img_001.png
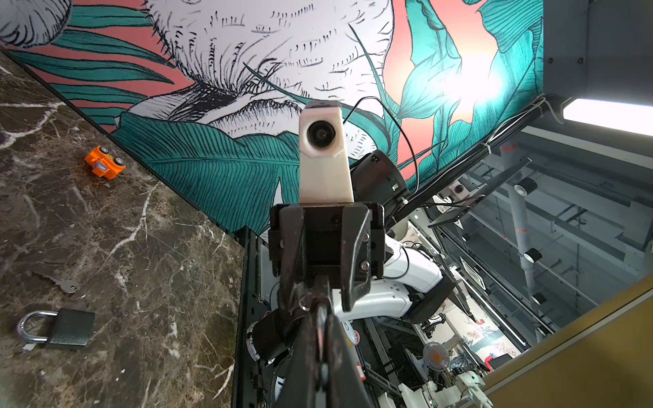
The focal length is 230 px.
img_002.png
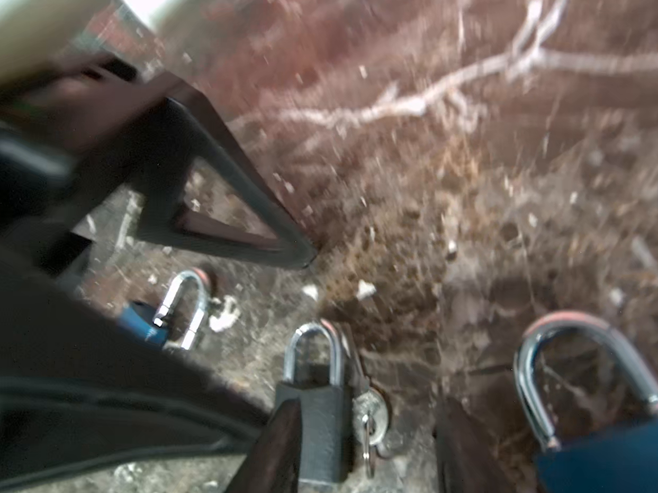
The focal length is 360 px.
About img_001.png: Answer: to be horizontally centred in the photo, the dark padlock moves right.
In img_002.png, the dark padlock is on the right.
